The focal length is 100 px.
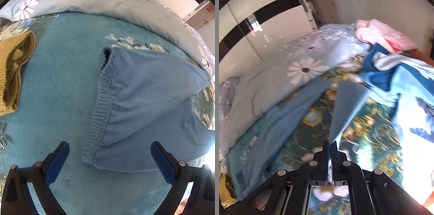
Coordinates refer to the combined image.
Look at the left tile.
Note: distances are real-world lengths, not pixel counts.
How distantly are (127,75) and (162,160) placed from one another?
0.181 metres

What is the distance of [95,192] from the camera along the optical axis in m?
0.139

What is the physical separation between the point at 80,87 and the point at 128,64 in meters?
0.125

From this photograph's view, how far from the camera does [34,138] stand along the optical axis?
135 millimetres

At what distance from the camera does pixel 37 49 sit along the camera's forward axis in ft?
0.560

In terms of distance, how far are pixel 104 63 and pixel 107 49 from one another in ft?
0.088

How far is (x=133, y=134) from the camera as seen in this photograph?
0.176 meters

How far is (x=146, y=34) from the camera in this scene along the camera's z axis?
27.7 cm

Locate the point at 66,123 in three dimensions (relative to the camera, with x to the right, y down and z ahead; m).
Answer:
(-0.069, 0.025, 0.158)

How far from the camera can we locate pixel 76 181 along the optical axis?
137mm

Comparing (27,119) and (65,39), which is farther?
(65,39)

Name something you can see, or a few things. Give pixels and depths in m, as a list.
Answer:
- teal floral bedspread (63, 79): 0.174 m
- ribbed waistband (100, 107): 0.144 m

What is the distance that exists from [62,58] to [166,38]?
0.403 meters

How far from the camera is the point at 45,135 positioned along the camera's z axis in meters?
0.143

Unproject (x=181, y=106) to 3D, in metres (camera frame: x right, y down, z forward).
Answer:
(0.205, -0.006, 0.229)

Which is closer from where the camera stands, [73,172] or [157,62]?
[73,172]

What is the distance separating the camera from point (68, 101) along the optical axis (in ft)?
0.549

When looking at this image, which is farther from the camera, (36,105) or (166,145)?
(166,145)
